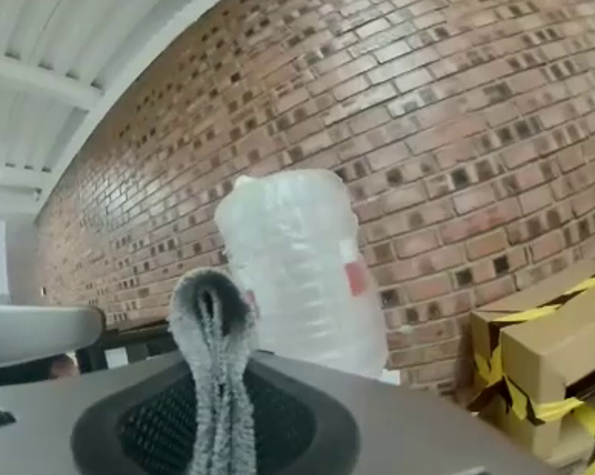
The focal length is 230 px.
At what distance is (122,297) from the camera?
3.366 ft

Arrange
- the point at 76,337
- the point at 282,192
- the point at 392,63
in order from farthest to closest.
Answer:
1. the point at 392,63
2. the point at 282,192
3. the point at 76,337

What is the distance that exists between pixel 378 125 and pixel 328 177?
34.7 centimetres

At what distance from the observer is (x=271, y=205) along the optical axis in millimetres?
387

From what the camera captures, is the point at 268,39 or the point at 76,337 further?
the point at 268,39

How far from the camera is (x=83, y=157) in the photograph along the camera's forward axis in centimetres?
122.9

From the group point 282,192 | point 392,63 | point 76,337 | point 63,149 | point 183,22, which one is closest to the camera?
point 76,337

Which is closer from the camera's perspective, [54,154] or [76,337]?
[76,337]

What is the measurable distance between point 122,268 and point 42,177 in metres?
2.379

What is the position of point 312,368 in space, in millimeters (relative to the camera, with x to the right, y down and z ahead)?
(8, 51, 87)

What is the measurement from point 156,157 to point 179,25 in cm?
82.2

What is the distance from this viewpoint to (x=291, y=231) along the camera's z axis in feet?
1.251

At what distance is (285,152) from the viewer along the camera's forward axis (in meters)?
0.734

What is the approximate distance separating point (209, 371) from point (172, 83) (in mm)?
1288

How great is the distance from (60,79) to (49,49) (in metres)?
0.253

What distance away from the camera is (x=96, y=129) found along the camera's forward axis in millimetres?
1168

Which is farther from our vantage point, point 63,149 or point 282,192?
point 63,149

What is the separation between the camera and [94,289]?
1.144m

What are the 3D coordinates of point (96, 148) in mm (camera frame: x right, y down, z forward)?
(-1376, -658, 1157)

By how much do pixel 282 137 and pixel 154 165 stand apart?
65.8cm

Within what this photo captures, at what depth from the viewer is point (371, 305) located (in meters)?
0.411

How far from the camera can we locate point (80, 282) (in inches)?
48.39

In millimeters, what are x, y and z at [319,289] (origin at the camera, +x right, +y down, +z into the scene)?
(36, 82, 374)
